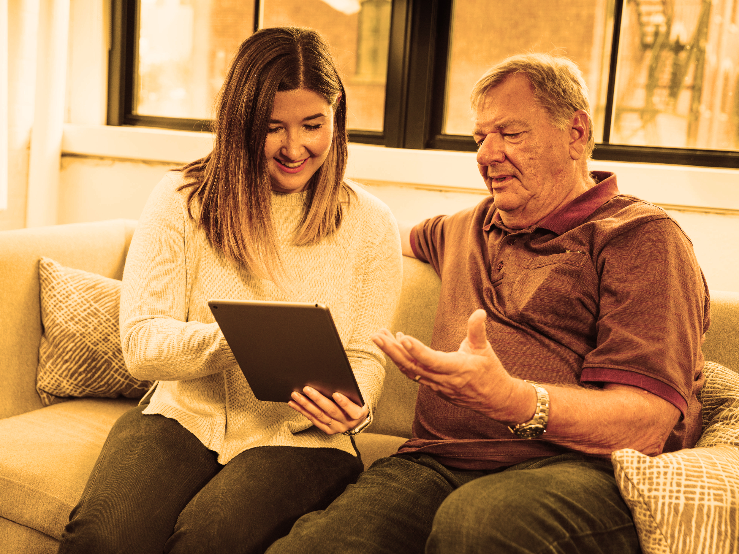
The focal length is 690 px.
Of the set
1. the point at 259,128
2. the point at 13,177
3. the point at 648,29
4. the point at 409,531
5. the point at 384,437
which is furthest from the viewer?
the point at 13,177

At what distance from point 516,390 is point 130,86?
2.30 metres

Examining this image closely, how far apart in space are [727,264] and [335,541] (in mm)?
1399

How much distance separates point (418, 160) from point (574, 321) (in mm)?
1013

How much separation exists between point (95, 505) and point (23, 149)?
1.81 meters

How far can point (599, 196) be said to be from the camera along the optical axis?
1.35m

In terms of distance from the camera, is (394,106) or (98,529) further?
(394,106)

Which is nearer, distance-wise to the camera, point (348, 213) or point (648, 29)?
point (348, 213)

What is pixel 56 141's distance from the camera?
2573 millimetres

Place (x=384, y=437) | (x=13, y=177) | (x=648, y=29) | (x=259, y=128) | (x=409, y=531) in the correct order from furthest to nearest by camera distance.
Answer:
(x=13, y=177)
(x=648, y=29)
(x=384, y=437)
(x=259, y=128)
(x=409, y=531)

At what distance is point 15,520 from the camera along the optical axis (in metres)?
1.37

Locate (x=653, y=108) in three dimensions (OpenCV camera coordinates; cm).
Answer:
(85, -50, 204)

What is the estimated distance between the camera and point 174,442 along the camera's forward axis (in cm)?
125

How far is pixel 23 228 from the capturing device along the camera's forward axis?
7.52 ft

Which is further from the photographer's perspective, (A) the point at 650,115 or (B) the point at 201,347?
(A) the point at 650,115

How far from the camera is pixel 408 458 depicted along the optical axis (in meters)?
1.28

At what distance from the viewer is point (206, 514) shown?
112 cm

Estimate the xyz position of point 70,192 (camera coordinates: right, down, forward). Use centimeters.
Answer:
(-117, -33, 269)

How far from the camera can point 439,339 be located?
4.60 feet

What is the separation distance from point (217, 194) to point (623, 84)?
1346 mm

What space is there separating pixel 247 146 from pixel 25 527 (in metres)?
0.88

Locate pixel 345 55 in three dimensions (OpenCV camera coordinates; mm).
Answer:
(-83, -768, 2376)

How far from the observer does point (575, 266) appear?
1.25 m
